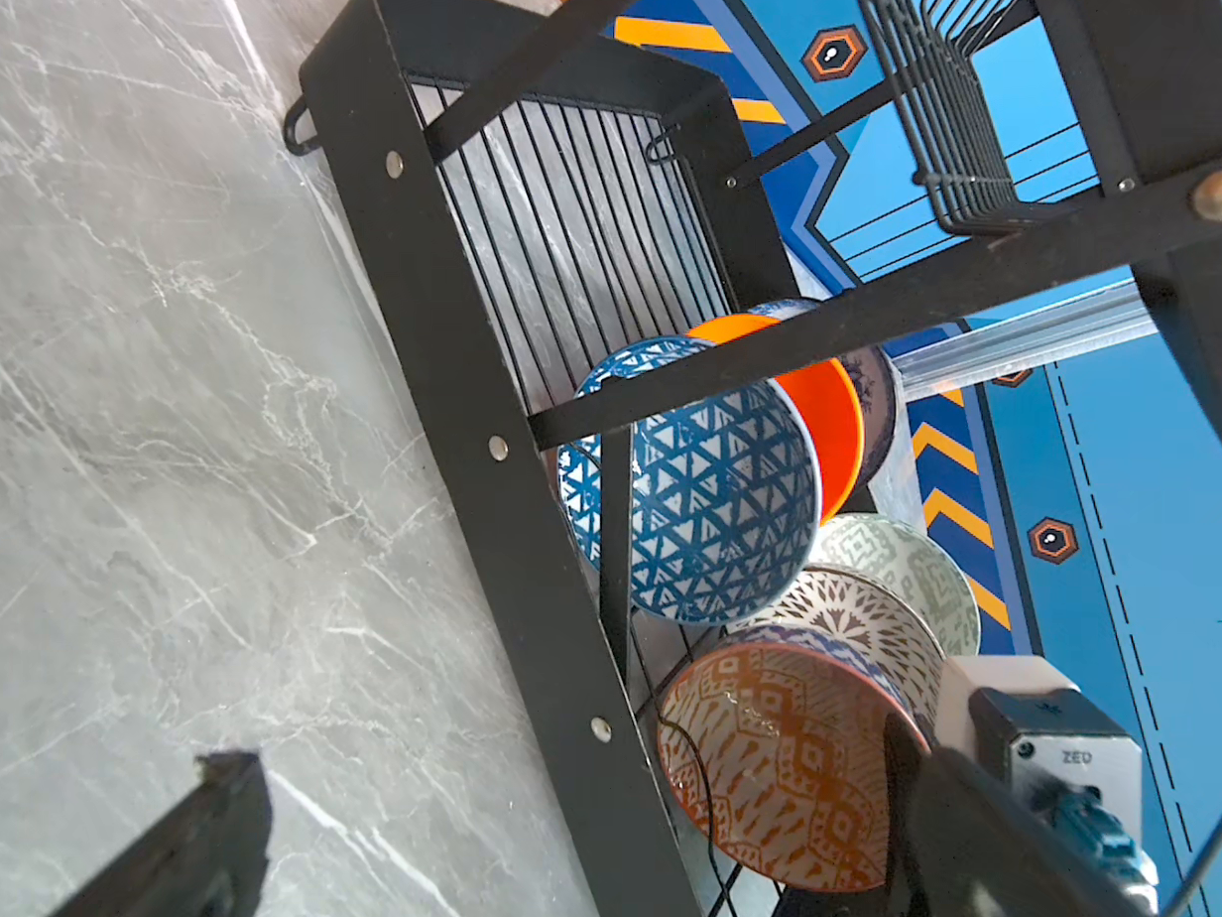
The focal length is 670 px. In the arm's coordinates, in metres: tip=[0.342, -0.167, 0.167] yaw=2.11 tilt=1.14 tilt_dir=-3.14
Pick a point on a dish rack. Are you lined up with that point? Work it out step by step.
Dish rack: at (464, 361)
Going straight down, the gripper lands at: (181, 768)
Error right in the picture ≈ 0.040 m
Error up in the picture ≈ 0.116 m
Picture right, in the arm's axes = (cos(yaw), sin(yaw)) = (cos(2.11), sin(2.11)) = (-0.513, 0.858)
Picture up, in the arm's axes = (-sin(yaw), cos(yaw)) = (-0.858, -0.513)
Move = error right × picture right + error up × picture up = 0.040 × (-0.513, 0.858) + 0.116 × (-0.858, -0.513) = (-0.120, -0.025) m
Goal = tip + move = (0.342, -0.167) + (-0.120, -0.025) = (0.222, -0.192) m
Distance to move = √((-0.120)² + (-0.025)²) = 0.123 m
Lined up (within 0.02 m)? 0.123 ≥ 0.02, so no
